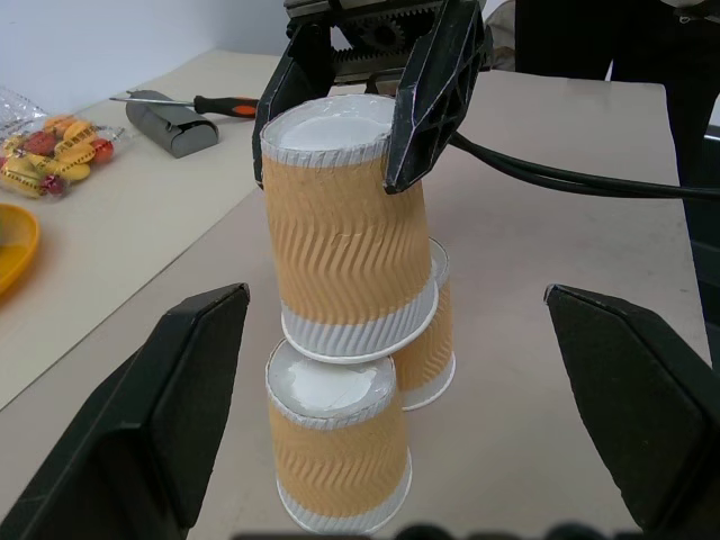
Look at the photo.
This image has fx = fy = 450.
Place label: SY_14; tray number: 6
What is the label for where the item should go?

The place label is SY_14.

What is the distance between the camera and pixel [479, 455] (m)? Leave out the unit.

0.230

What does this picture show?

A black robot gripper holds an upside-down paper cup above two others on a table, with a screwdriver and a bag of colorful toy-like fruit in the background.

Checking: how far is pixel [393, 55] from my camera right now (m)? Leave out the unit.

0.179

Can you tell me which is farther away, pixel [417, 105] or the screwdriver at pixel [213, 104]?

screwdriver at pixel [213, 104]

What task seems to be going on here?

Stacking paper cups

Work out whether pixel [333, 510] or pixel [656, 406] is the more distant one.

pixel [333, 510]

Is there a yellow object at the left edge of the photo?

Yes, a yellow object is partly visible at the left edge.

